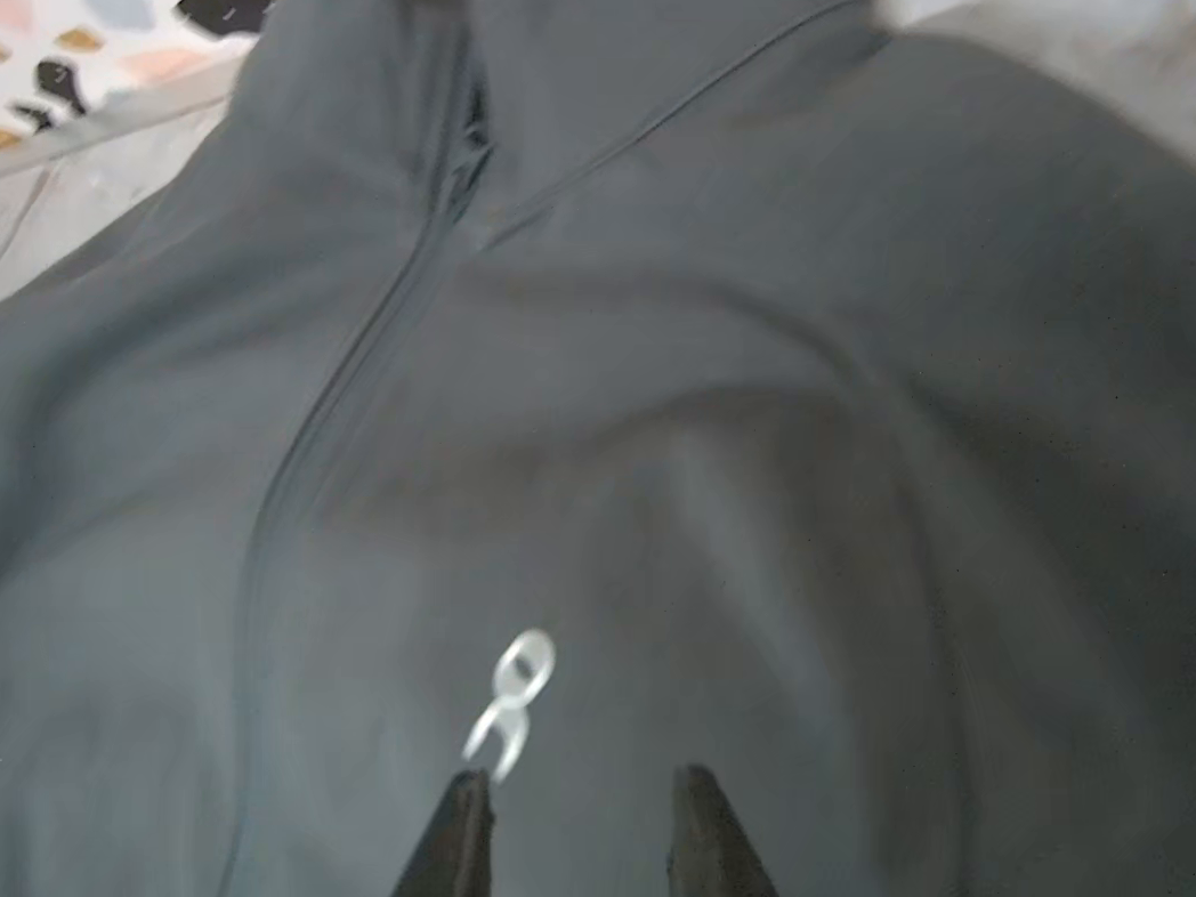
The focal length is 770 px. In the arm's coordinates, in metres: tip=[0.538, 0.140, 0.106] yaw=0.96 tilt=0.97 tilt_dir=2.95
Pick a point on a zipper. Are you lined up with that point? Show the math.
Zipper: at (463, 128)
Where the gripper would land if lowered straight down: (744, 770)
Gap right in the picture ≈ -0.069 m
Gap up in the picture ≈ 0.161 m
Picture right, in the arm's axes = (cos(yaw), sin(yaw)) = (cos(0.96), sin(0.96)) = (0.574, 0.819)
Picture up, in the arm's axes = (-sin(yaw), cos(yaw)) = (-0.819, 0.574)
Move = gap right · picture right + gap up · picture up = -0.069 · (0.574, 0.819) + 0.161 · (-0.819, 0.574) = (-0.171, 0.036) m
Goal = tip + move = (0.538, 0.140) + (-0.171, 0.036) = (0.367, 0.176) m
Length of the move = √((-0.171)² + 0.036²) = 0.175 m
Lined up (within 0.02 m)? 0.175 ≥ 0.02, so no
